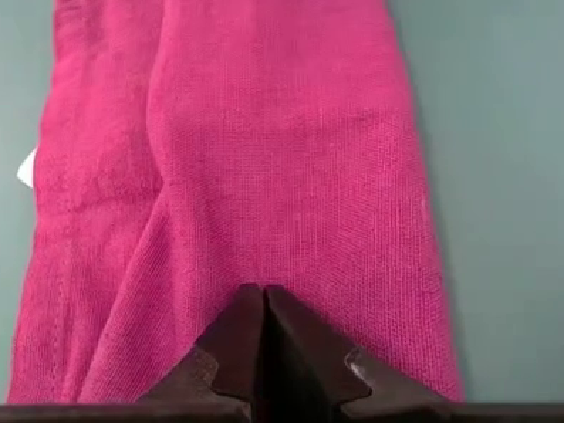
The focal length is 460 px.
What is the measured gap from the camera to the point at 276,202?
123 millimetres

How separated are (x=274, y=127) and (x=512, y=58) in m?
0.062

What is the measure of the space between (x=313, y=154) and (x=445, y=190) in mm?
34

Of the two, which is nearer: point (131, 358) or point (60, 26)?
point (131, 358)

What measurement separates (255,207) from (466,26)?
0.076 metres

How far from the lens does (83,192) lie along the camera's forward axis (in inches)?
5.33

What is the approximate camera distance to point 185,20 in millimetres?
145

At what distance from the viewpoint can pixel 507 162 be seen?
117 mm

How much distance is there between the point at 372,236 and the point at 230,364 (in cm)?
5.8

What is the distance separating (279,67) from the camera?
0.450 feet

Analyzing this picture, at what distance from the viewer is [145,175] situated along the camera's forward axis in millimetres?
133

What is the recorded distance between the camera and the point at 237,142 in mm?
130

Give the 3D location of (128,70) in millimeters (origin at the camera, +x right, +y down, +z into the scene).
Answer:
(-51, -47, 149)

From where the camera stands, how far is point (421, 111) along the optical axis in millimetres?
128

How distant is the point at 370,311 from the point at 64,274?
86 millimetres

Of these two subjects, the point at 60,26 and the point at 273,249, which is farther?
the point at 60,26

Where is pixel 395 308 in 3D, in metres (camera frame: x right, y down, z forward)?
(0.025, 0.022, 0.108)

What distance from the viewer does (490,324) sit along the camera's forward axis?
10.5 cm

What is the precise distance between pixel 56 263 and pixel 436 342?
10.5 centimetres

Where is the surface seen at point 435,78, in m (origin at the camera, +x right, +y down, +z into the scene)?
(0.040, -0.035, 0.130)
